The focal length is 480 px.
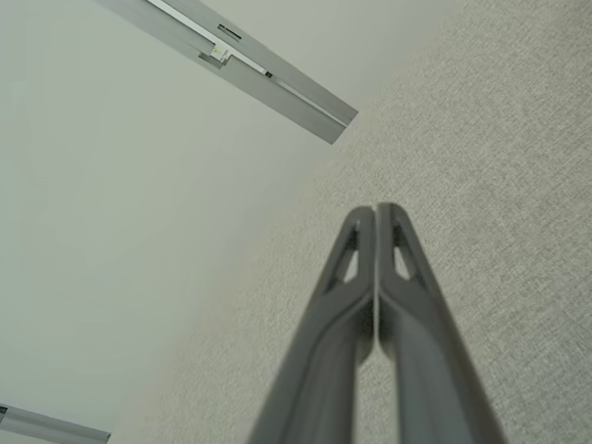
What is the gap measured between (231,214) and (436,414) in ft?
2.805

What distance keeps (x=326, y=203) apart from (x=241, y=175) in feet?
1.579

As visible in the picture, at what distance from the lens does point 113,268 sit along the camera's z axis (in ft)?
3.219

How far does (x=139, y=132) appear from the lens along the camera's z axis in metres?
0.805

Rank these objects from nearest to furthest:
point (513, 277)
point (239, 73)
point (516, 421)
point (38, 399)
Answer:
point (516, 421)
point (513, 277)
point (239, 73)
point (38, 399)

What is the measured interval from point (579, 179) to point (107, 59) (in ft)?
2.321

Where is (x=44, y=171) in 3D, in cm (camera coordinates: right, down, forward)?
(-41.2, -8.5, 84.7)

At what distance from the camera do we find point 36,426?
4.124 feet

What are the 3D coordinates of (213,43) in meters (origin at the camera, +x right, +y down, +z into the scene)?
(-0.121, -0.266, 0.719)

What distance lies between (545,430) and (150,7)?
707 mm

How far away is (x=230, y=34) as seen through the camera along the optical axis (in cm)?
71.0

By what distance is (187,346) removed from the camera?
0.533 m

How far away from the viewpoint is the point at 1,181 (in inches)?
33.76

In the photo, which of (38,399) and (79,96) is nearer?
(79,96)

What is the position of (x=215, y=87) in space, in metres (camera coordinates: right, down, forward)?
(-0.123, -0.210, 0.758)

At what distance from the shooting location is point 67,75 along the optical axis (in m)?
0.748

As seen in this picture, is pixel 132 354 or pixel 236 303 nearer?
pixel 236 303

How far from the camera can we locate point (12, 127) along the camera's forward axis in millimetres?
797

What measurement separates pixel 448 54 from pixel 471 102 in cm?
7.9

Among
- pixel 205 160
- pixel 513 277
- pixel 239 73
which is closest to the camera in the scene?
pixel 513 277

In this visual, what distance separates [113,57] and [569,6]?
2.151ft

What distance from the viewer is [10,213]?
2.946 ft
